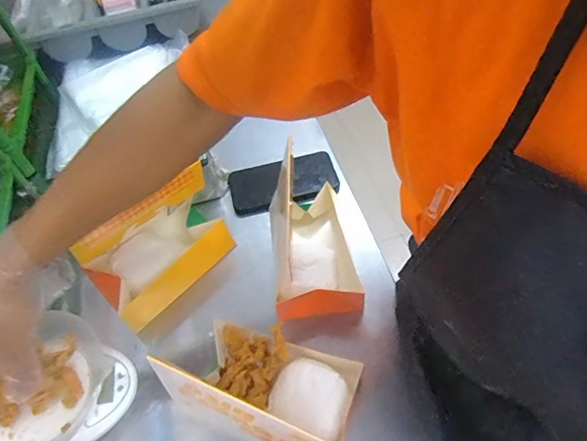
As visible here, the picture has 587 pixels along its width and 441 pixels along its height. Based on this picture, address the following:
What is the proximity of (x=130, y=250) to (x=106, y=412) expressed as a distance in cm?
18.7

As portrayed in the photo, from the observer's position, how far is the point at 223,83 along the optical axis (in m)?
0.296

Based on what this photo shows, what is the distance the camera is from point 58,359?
1.545 feet

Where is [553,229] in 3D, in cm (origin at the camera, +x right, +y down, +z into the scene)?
(12.7, 0.3, 21.3)

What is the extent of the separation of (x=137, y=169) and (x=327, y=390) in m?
0.296

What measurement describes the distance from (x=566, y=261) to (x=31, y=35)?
971mm

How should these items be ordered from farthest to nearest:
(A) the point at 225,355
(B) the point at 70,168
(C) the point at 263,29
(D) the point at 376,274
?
(D) the point at 376,274 → (A) the point at 225,355 → (B) the point at 70,168 → (C) the point at 263,29

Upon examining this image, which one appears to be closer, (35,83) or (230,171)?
(230,171)

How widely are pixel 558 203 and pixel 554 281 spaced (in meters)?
0.043

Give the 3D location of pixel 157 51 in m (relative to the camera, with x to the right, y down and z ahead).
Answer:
(-0.276, -0.341, 0.829)

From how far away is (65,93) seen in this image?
0.799m

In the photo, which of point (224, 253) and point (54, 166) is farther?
point (54, 166)

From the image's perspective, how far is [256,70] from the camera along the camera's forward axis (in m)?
0.276

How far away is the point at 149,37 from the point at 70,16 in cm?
16.4

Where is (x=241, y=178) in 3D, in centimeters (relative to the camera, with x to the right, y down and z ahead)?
(-8.3, -6.9, 67.4)

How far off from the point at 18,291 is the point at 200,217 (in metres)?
0.321

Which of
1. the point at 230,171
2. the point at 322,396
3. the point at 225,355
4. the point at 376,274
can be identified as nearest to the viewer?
the point at 322,396

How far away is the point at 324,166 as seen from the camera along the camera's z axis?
671 mm

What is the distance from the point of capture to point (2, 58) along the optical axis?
0.824 m

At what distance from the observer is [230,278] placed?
63.2 cm

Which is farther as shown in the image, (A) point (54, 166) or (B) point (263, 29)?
(A) point (54, 166)

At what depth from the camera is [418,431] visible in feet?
1.571

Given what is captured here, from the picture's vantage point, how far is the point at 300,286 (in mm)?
527
